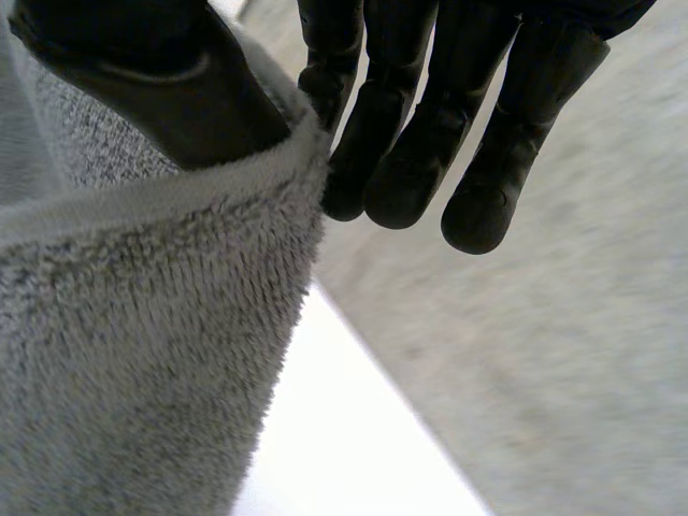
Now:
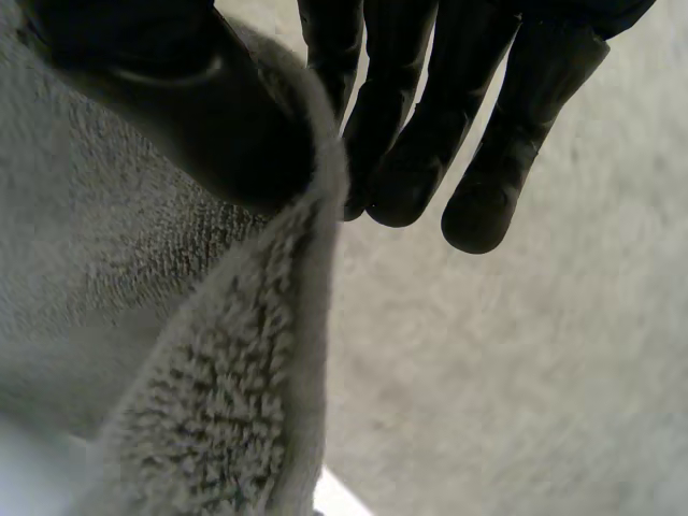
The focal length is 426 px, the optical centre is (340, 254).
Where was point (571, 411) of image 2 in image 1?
out of view
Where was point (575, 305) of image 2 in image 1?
out of view
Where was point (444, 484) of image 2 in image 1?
out of view
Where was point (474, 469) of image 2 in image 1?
out of view
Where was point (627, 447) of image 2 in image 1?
out of view
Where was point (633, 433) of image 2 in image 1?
out of view
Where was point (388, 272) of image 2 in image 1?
[544, 293]
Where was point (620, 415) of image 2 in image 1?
out of view
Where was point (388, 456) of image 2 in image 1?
[522, 476]
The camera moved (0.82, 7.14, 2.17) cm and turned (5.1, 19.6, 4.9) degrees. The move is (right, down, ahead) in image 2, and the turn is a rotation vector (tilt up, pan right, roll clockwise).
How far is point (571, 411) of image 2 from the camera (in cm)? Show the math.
In image 1: out of view, so can't triangulate
Depth ≈ 59.5 cm
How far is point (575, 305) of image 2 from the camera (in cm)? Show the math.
In image 1: out of view, so can't triangulate
Depth ≈ 59.8 cm
